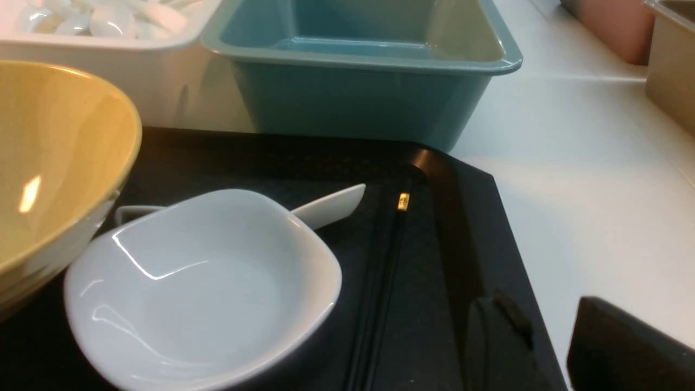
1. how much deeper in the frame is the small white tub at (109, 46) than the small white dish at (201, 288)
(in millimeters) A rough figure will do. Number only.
64
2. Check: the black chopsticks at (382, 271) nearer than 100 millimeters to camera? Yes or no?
No.
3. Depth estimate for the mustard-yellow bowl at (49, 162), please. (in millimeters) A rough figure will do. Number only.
326
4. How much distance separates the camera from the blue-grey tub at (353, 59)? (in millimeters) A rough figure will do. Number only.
353
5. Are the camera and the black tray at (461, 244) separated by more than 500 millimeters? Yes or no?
No.
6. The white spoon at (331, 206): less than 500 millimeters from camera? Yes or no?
Yes.
